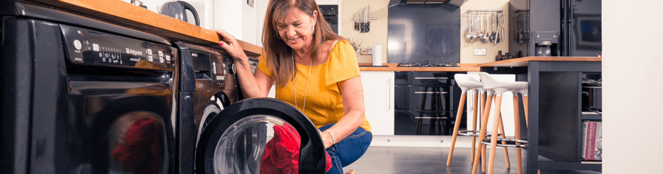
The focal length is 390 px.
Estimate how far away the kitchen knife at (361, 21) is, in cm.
444.9
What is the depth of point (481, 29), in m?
4.38
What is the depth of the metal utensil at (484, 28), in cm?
436.7
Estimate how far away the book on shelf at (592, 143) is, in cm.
214.1
